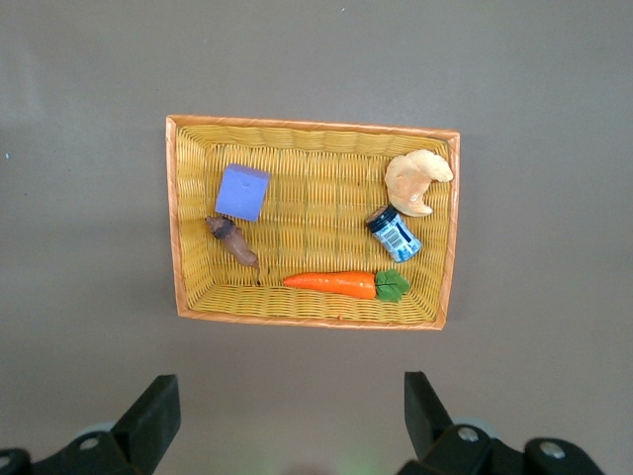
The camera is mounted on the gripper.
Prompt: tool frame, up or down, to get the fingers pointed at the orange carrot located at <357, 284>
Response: down

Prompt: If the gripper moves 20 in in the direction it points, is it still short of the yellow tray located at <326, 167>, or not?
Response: nope

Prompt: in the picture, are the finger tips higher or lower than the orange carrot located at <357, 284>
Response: lower

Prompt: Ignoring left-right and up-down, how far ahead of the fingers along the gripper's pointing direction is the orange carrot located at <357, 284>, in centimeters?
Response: 41.2 cm

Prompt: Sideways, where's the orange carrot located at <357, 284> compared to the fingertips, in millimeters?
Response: right: 74 mm

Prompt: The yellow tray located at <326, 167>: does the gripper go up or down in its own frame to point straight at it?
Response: up

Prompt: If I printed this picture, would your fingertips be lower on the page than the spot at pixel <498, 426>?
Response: nope

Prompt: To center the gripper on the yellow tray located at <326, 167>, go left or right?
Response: right

